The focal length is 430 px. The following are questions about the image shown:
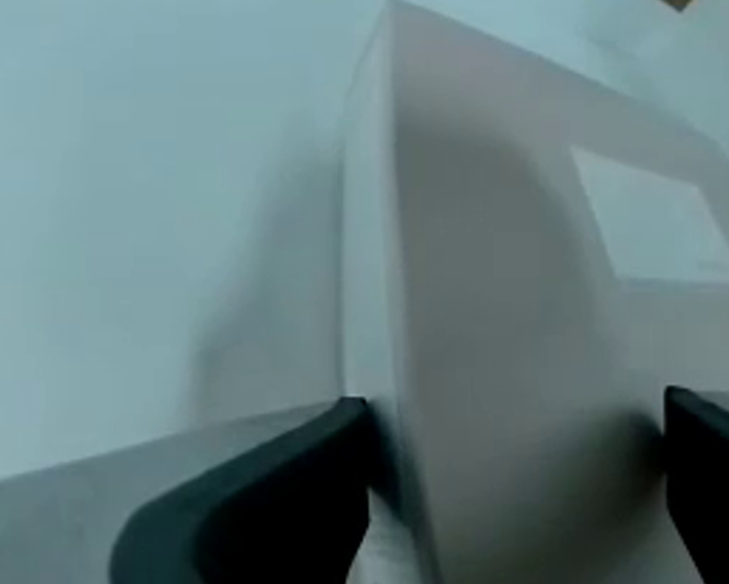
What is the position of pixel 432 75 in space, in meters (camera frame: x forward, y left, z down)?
(0.126, -0.019, -0.070)

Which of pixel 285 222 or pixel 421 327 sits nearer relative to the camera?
pixel 421 327

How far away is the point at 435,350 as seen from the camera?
0.341ft

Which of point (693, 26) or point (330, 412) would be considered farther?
point (693, 26)

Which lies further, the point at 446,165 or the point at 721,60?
the point at 721,60

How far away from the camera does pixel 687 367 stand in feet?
0.362

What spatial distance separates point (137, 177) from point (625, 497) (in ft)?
0.621

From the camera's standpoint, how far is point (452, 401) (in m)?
0.102

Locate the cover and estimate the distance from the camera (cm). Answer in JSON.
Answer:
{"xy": [548, 313], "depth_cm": 10.8}

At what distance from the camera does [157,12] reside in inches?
7.58

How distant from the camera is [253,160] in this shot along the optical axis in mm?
176

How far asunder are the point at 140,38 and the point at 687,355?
0.864 feet

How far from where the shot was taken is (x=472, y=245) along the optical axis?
11.1cm

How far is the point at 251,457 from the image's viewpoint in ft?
0.297

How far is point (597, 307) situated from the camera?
0.363ft

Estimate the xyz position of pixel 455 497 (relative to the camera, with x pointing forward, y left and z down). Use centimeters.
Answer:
(9.8, -1.8, 4.8)

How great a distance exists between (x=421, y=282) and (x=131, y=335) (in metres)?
0.090

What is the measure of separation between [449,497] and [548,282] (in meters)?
0.060
